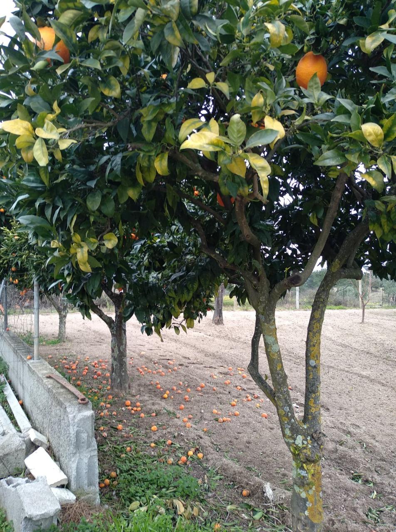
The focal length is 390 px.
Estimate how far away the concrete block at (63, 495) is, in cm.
271.5
